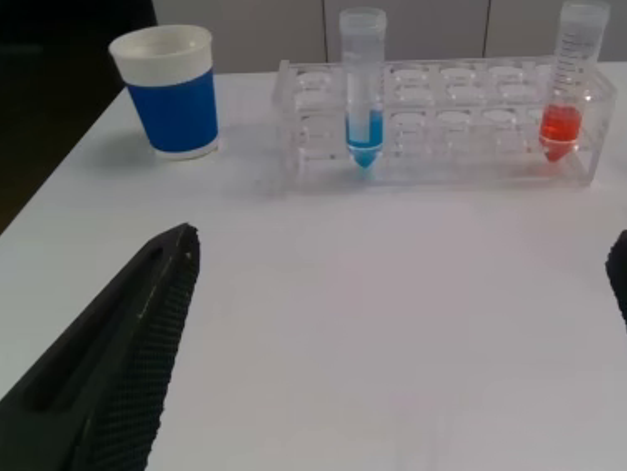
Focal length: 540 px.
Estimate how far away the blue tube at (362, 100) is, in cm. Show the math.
Real size ≈ 10.8 cm
Opposite edges: (362, 9), (362, 167)
Size in pixels = 167 - 9 = 158 px
Depth = focal length × real size / size in pixels = 540 × 10.8 / 158 = 36.9 cm
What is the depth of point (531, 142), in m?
0.404
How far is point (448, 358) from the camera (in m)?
0.288
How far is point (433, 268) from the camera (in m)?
0.344
